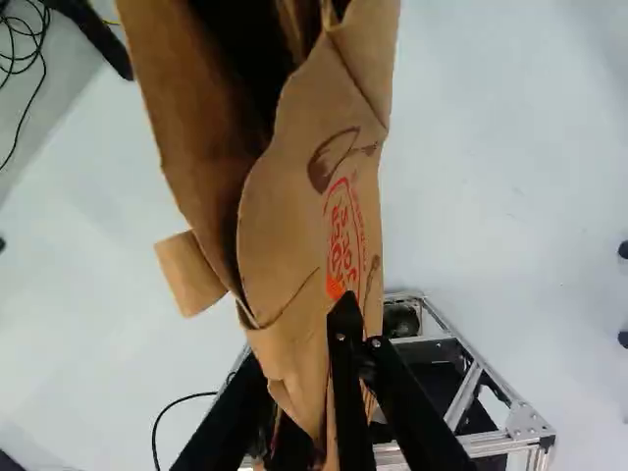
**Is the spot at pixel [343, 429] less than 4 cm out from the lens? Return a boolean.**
false

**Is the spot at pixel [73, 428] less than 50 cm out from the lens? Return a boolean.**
false

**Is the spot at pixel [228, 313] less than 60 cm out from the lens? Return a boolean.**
false

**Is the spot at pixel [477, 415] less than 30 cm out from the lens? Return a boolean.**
false

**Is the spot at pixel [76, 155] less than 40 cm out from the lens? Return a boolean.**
false

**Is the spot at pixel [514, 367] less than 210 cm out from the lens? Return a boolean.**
true

